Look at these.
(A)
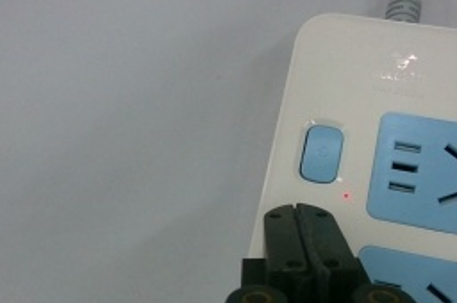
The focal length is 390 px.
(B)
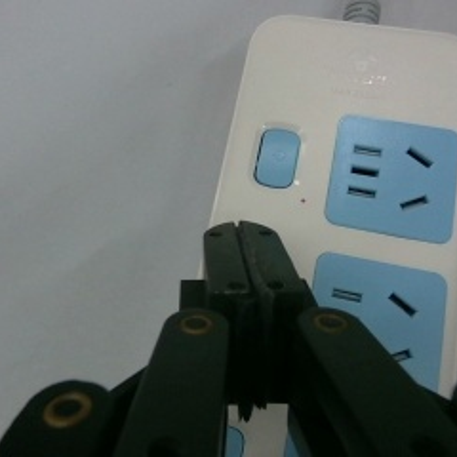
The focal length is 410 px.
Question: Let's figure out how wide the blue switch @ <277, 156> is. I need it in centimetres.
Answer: 1.2

